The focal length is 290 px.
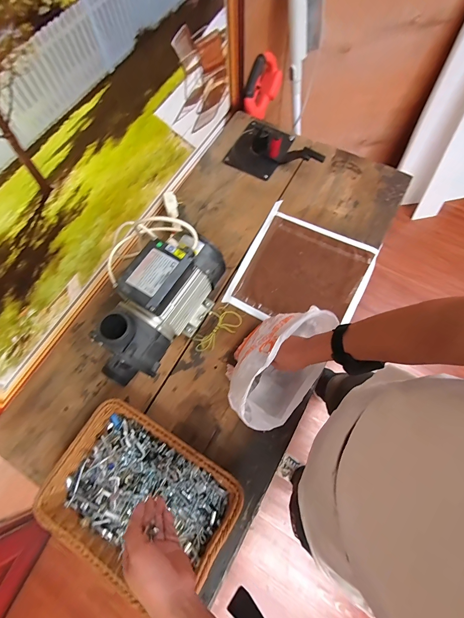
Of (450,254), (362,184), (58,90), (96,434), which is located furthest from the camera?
(450,254)

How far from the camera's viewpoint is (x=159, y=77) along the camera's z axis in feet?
2.08

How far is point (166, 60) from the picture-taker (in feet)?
2.07

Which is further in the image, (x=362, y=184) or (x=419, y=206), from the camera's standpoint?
(x=419, y=206)

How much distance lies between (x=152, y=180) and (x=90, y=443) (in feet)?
2.12

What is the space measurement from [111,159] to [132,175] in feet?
0.28

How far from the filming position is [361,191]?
845 millimetres

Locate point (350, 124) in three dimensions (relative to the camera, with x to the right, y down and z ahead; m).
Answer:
(0.549, -0.849, 1.356)

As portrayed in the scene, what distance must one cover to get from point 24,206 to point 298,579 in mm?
1552

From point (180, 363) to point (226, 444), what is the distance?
0.21 meters

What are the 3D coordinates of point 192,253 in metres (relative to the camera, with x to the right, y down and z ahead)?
(-0.074, -0.104, 0.548)

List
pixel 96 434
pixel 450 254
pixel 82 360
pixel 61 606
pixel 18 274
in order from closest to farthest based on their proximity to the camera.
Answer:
pixel 18 274
pixel 96 434
pixel 82 360
pixel 61 606
pixel 450 254

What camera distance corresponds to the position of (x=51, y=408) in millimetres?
683

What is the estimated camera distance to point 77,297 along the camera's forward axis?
28.62 inches

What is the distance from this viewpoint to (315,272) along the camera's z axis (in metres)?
0.78

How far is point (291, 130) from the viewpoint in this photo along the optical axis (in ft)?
3.88

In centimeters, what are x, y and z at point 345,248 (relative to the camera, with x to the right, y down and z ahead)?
(30.4, -16.1, 78.9)

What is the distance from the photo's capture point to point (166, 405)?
2.222 ft

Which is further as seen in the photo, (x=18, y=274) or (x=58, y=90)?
(x=18, y=274)

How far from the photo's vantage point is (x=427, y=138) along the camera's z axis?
4.517 ft

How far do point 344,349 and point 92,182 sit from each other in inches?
23.28

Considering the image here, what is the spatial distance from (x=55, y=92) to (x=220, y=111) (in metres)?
0.56
